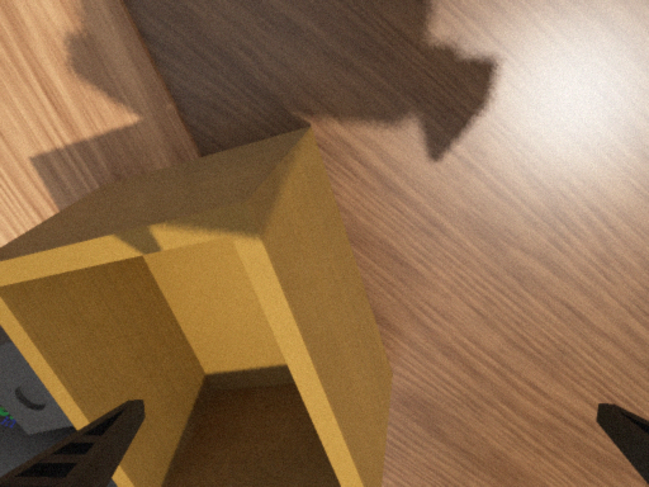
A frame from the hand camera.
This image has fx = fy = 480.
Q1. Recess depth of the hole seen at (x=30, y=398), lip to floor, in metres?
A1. 0.003 m

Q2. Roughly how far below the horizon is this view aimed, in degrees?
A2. 60°

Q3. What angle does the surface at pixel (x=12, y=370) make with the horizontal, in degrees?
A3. 0°

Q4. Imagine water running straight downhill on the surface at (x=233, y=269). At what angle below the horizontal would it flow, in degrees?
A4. 0°

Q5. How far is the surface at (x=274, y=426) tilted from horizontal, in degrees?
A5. 90°

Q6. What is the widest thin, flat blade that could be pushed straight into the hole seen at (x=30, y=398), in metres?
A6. 0.017 m

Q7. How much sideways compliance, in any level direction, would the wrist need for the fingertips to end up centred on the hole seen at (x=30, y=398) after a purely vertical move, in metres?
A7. 0.209 m

